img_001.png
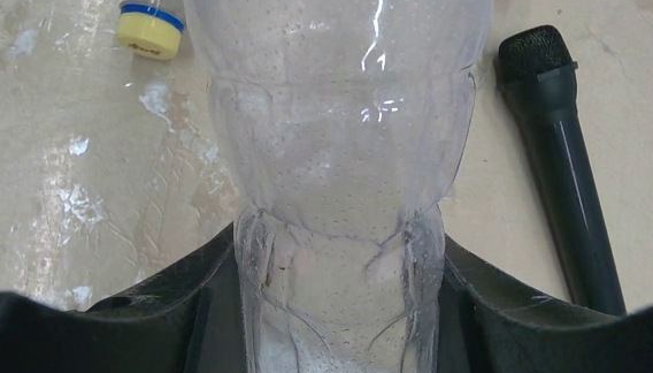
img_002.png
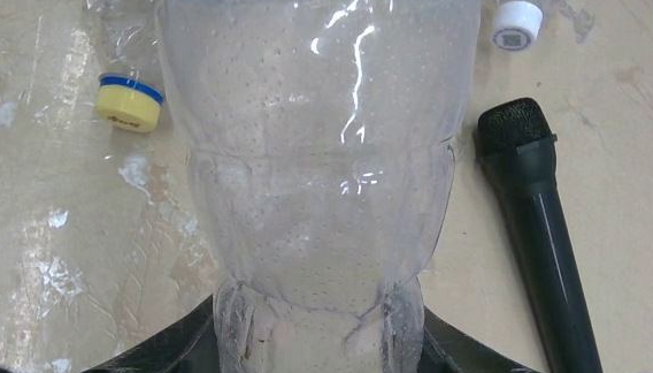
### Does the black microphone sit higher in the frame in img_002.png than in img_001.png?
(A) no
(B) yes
A

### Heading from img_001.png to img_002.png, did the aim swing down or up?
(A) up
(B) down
A

